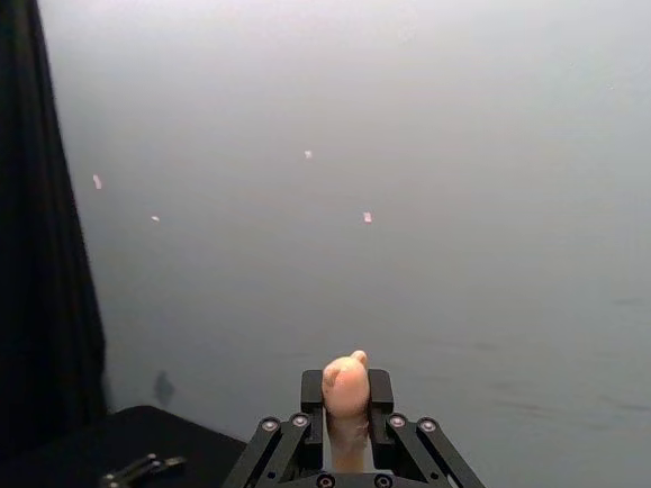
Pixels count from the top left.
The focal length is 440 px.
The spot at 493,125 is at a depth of 429 millimetres.
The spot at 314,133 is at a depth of 555 millimetres.
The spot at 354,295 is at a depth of 554 millimetres.
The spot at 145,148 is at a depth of 766 millimetres.
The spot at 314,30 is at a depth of 534 millimetres.
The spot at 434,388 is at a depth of 508 millimetres.
